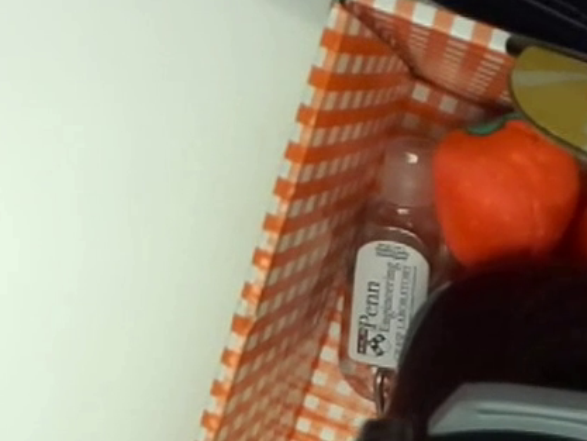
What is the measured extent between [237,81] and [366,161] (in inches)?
2.63

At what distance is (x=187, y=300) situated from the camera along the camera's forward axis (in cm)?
40.7

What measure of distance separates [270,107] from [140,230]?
0.069 metres

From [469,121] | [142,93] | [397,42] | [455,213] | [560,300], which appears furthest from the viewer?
[142,93]

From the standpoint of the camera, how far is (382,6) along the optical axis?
27.3 cm

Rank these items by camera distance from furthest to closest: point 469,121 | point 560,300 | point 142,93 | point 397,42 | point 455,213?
point 142,93, point 469,121, point 455,213, point 397,42, point 560,300

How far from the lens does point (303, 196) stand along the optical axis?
0.970 ft

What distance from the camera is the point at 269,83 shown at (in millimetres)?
383

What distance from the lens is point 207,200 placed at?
15.64 inches

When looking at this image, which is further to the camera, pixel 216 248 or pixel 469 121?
pixel 216 248

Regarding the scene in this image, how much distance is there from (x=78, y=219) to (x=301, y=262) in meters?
0.119

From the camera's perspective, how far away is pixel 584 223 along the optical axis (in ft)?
1.077

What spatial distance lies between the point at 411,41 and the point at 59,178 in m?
0.162

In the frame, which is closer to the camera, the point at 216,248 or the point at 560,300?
the point at 560,300

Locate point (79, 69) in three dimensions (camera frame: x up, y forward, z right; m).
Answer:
(0.052, 0.395, -0.074)

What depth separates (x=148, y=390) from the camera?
1.374 feet

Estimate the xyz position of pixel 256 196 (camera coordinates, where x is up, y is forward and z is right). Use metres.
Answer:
(0.008, 0.393, -0.013)

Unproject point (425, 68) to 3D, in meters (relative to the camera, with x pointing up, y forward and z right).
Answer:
(0.049, 0.340, 0.043)

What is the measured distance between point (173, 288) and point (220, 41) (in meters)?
0.094

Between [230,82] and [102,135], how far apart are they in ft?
0.169

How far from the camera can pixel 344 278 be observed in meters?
0.380

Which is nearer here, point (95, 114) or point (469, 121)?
point (469, 121)

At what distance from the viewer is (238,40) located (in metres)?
0.382
